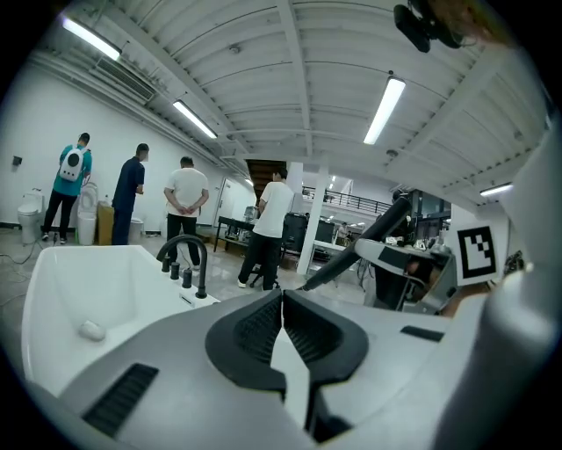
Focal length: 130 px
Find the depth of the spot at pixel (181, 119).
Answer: approximately 2.27 m
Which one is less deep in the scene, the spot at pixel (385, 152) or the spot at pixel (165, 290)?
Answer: the spot at pixel (165, 290)
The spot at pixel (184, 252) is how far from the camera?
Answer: approximately 2.34 m
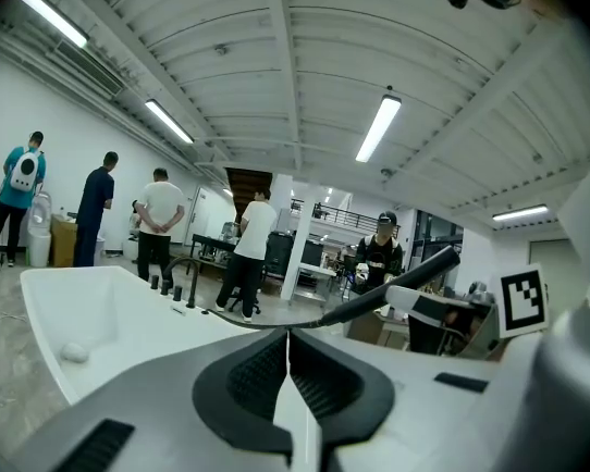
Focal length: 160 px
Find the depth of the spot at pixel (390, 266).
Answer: approximately 1.50 m
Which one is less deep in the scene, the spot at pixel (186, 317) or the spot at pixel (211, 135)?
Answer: the spot at pixel (186, 317)
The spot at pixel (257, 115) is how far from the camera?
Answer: approximately 2.30 m
